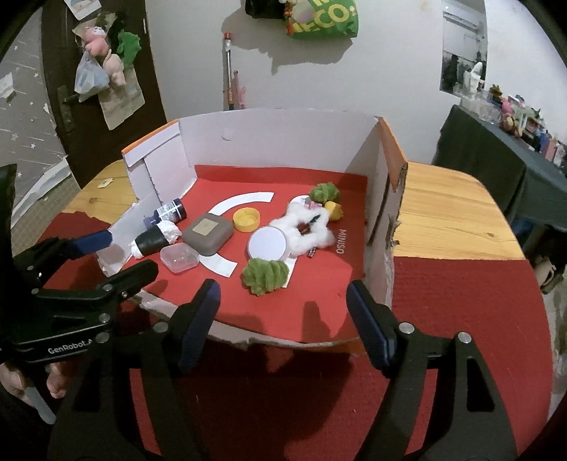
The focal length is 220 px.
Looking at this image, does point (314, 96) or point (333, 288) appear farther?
point (314, 96)

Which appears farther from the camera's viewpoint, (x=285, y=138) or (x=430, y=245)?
(x=285, y=138)

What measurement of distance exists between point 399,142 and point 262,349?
126.2 cm

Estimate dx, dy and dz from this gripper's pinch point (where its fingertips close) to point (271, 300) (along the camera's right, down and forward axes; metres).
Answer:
(-0.010, 0.025, 0.044)

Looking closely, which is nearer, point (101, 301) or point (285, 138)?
point (101, 301)

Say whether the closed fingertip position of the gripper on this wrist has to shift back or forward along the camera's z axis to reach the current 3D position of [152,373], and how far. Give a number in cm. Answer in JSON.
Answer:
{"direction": "back", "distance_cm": 8.3}

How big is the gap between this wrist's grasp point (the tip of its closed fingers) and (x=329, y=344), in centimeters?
4.6

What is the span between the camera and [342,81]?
2.986 ft

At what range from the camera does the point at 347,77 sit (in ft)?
2.915

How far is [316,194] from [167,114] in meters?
1.565

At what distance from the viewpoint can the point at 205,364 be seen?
0.140 m

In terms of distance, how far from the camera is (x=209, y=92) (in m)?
1.114

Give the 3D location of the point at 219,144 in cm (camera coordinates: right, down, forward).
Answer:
(-8.7, -11.3, 28.3)

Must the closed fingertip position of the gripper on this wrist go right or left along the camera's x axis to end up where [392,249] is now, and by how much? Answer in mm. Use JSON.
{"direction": "right", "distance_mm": 79}

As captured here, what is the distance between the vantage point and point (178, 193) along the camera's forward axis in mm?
301

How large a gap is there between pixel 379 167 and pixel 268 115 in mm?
143

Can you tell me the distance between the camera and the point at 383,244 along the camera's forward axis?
0.153 m

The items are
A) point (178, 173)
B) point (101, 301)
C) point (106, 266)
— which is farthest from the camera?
point (178, 173)

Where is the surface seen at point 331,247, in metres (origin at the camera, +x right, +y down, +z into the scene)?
(0.049, 0.021, 0.212)

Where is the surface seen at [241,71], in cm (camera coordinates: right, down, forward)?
(-22.4, -86.4, 98.7)

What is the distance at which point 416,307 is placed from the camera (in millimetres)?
157

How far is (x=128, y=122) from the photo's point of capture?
99.2cm

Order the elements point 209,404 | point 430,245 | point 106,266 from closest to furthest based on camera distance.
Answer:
point 209,404
point 106,266
point 430,245

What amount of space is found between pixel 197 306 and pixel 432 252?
23.6 centimetres

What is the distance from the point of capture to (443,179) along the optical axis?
0.998ft

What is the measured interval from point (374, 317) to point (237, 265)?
15.1cm

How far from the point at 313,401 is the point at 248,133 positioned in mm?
292
